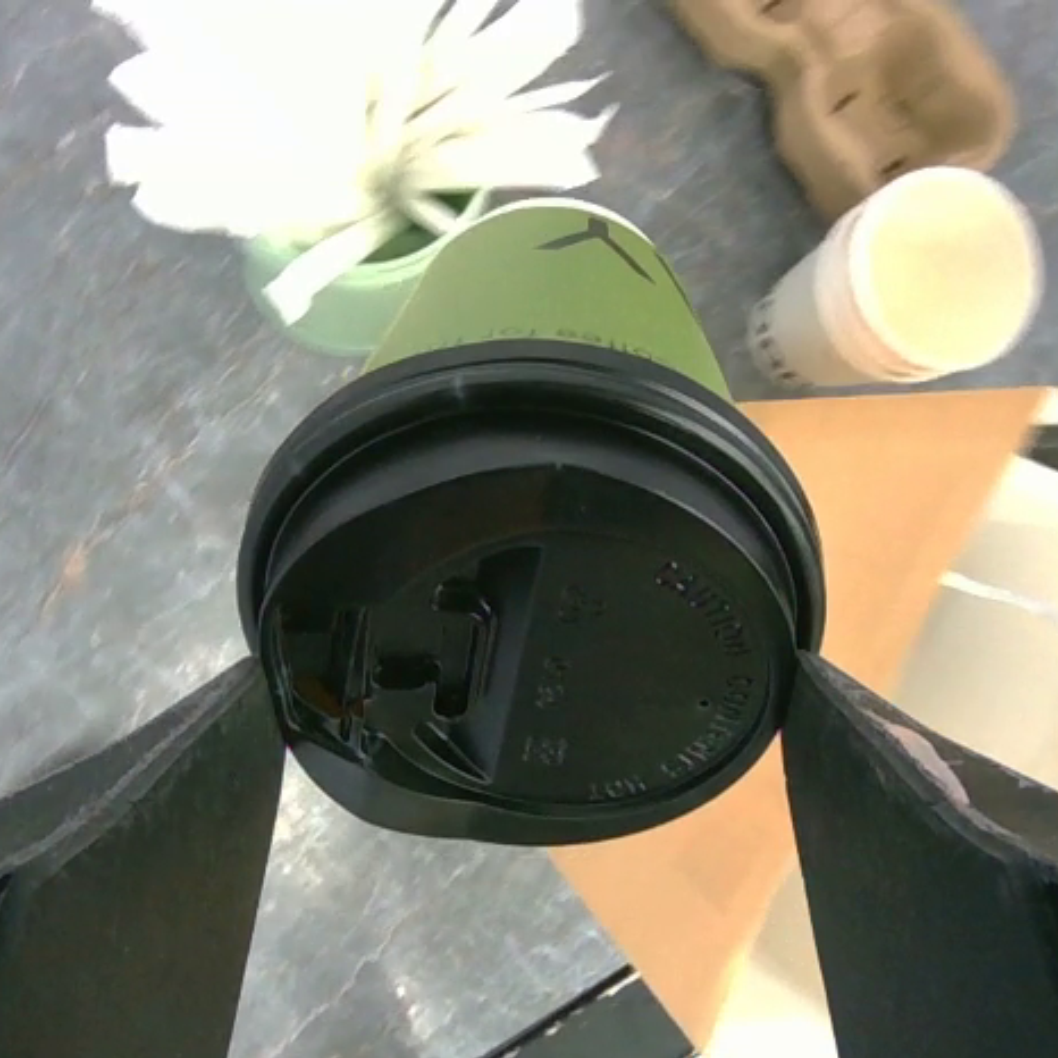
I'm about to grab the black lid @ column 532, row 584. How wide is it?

8.1 cm

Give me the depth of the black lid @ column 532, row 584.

13.1 cm

